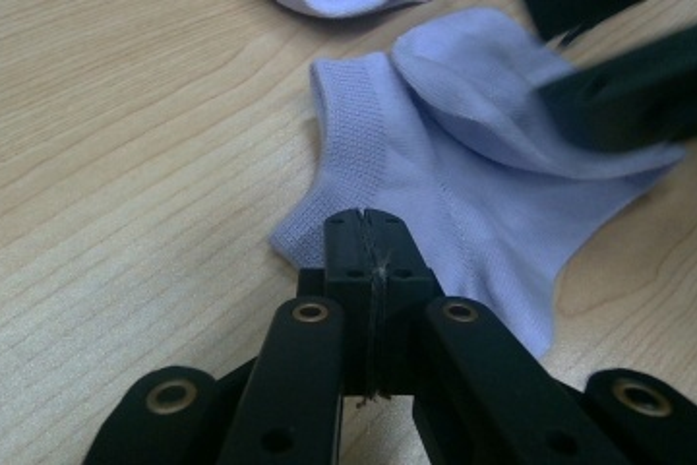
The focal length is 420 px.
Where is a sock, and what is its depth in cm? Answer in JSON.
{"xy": [448, 154], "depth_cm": 12.0}
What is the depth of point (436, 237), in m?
0.103
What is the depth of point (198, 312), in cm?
10.5
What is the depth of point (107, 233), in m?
0.112
